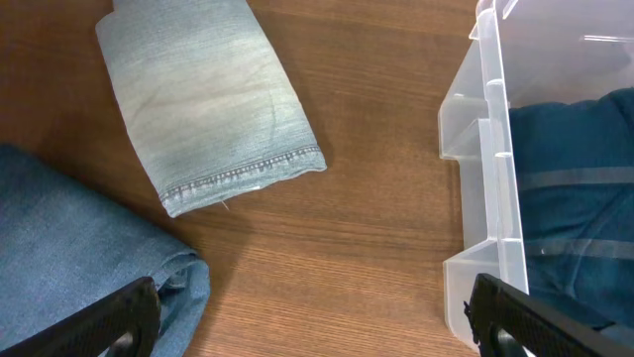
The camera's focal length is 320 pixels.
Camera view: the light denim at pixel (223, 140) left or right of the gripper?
I'm going with left.
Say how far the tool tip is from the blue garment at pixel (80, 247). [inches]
Distance is 9.4 in.
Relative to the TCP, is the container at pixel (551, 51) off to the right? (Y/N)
Y
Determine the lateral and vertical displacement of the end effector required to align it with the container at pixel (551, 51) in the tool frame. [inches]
The sideways and vertical offset from the gripper's axis to the container at pixel (551, 51) is 8.0 in right and 2.0 in up.
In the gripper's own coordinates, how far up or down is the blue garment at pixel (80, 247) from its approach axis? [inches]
It's 3.3 in down.
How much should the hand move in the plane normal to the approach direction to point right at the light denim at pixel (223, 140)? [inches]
The gripper should go 3.4 in left and 1.0 in down.
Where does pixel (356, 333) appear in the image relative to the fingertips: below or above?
Pixel (356, 333) appears below the fingertips in the image.
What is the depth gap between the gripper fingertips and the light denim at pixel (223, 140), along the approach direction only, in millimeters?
Approximately 208 mm.
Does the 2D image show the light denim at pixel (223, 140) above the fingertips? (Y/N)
Y.
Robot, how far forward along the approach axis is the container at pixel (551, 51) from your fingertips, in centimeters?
Close to 22.9 cm.
